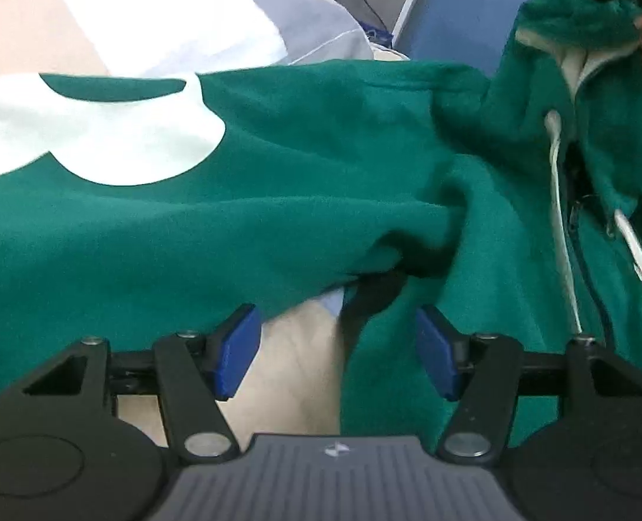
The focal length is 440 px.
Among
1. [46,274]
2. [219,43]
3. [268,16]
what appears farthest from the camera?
[268,16]

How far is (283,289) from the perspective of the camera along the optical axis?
0.701ft

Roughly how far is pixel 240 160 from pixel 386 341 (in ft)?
0.417

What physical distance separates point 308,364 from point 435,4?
1184 mm

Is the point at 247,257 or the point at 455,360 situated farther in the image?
the point at 247,257

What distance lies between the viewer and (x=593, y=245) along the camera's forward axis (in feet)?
1.239

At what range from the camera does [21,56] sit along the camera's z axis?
0.706ft

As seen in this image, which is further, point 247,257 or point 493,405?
point 247,257

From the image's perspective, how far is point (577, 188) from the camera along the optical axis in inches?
16.03

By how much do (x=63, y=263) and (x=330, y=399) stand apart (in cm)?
13.6

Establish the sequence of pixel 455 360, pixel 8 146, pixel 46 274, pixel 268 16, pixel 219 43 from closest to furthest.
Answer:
pixel 455 360, pixel 46 274, pixel 8 146, pixel 219 43, pixel 268 16

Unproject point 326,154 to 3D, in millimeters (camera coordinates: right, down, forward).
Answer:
(4, -75, 310)

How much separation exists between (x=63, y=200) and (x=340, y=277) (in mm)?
146

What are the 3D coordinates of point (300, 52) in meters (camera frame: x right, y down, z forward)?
(-0.020, -0.195, 0.387)

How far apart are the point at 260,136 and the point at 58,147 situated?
0.411ft

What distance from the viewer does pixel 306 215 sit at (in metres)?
0.207

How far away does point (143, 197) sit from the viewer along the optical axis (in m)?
0.210

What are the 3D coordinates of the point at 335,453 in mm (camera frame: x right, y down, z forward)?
(2, 30, 64)

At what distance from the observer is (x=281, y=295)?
0.704ft

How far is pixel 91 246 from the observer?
0.160 m

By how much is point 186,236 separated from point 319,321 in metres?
0.091

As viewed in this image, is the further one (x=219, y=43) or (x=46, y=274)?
(x=219, y=43)

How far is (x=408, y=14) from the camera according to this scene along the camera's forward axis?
3.634ft
